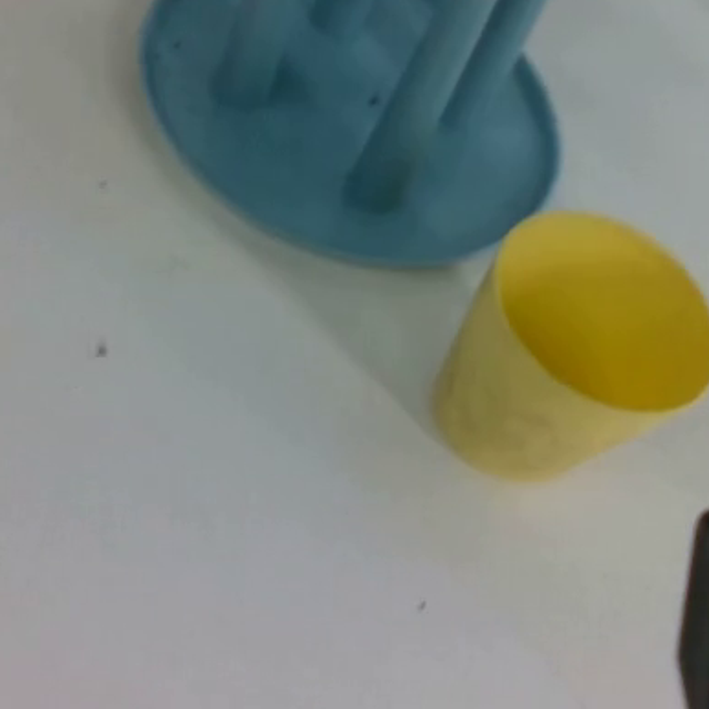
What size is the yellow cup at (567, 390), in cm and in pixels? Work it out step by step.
Actual size ≈ 9.6 cm
Edge pixels: (523, 479), (644, 237)
Apparent size = √((644 - 523)² + (479 - 237)²) = 271 px
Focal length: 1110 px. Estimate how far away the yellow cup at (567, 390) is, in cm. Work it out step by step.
Depth = focal length · actual size / apparent size = 1110 · 9.6 / 271 = 39.3 cm
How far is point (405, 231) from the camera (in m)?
0.46
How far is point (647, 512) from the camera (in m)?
0.42
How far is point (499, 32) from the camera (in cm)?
46.4
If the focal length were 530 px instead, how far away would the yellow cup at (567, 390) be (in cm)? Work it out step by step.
Depth = focal length · actual size / apparent size = 530 · 9.6 / 271 = 18.8 cm
